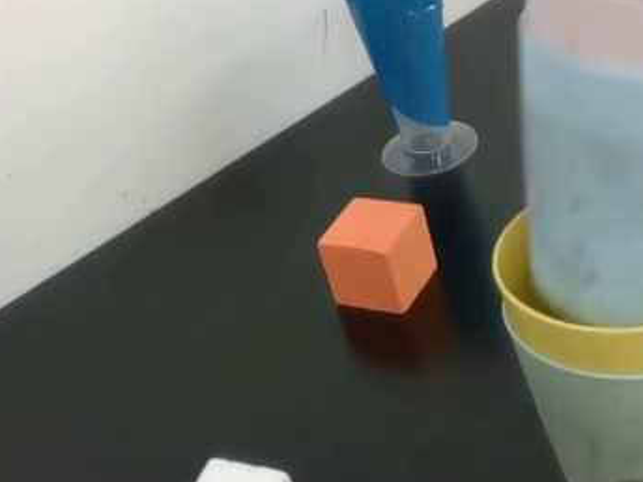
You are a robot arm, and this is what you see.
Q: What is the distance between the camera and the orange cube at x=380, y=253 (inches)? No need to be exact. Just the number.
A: 19
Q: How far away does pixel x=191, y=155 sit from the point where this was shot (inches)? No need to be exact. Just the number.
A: 25
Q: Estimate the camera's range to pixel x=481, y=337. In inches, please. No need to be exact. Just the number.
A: 19
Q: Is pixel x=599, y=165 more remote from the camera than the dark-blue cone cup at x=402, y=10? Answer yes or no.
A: No
